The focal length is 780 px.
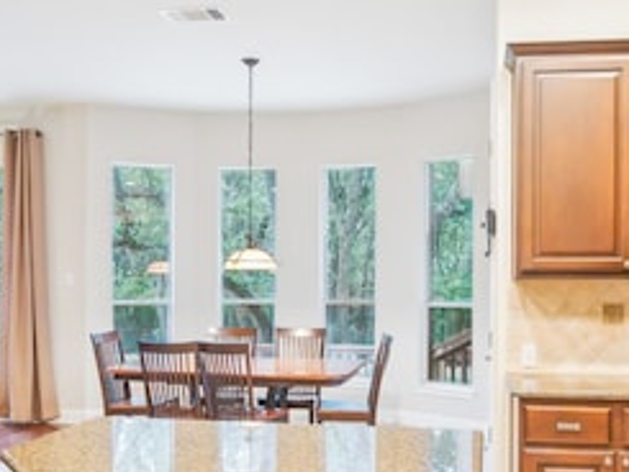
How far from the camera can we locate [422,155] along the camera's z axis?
7.14m

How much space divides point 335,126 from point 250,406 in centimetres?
350

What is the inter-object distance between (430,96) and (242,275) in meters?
2.53

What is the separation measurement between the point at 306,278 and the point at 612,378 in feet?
14.3

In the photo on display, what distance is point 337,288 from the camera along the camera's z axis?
297 inches

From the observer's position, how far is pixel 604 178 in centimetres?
336

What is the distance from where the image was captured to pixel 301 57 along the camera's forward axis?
5728 mm

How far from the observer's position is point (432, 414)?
7.01 meters

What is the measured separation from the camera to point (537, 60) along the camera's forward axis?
345cm

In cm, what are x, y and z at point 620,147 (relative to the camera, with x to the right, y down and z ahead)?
(135, -38, 335)

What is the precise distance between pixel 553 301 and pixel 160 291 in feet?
15.6

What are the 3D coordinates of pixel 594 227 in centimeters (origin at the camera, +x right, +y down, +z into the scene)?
(124, -4, 336)

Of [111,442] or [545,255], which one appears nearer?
[111,442]

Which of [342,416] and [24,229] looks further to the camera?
[24,229]

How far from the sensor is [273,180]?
25.3 ft

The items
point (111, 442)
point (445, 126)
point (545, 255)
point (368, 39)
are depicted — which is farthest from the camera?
point (445, 126)

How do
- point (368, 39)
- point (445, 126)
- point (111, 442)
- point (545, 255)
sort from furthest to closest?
point (445, 126) → point (368, 39) → point (545, 255) → point (111, 442)

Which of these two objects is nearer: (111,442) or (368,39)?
(111,442)

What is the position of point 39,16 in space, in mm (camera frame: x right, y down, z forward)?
(-1658, -1326, 4933)

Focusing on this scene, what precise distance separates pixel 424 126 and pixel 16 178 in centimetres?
376

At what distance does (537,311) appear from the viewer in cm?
368

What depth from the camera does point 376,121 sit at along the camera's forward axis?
744cm

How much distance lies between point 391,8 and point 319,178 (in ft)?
10.1
